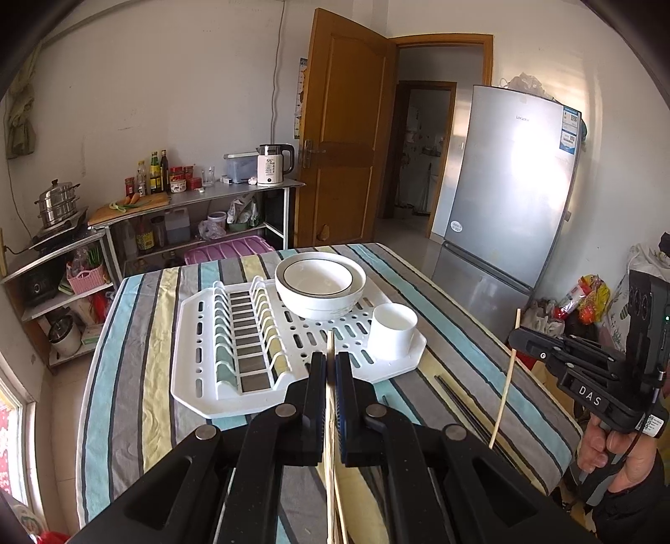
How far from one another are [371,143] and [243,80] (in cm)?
103.7

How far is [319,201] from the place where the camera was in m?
1.67

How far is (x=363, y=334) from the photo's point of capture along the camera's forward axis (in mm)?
430

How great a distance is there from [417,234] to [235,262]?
2.88 meters

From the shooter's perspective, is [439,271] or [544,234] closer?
[544,234]

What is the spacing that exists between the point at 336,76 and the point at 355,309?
1.57 meters

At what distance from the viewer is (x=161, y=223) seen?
1.26 m

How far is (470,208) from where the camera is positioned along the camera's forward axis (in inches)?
37.26

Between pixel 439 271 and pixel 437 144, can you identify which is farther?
pixel 437 144

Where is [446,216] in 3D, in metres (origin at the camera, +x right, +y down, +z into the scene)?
(1.372, -0.916, 2.788)

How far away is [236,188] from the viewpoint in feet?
4.17

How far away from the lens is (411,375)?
370mm

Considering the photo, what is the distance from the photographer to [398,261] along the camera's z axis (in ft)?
2.28

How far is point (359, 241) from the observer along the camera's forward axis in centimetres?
215.2

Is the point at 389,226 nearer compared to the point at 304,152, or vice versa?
the point at 304,152

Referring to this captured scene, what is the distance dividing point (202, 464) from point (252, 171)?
161.8cm

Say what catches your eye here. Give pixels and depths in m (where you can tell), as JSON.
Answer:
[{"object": "pale chopstick", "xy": [331, 419]}, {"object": "bowl", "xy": [319, 288]}, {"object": "rack", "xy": [201, 377], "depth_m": 0.314}, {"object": "cup", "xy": [392, 337], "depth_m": 0.356}]

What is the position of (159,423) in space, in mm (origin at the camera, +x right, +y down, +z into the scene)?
(-225, 170, 248)
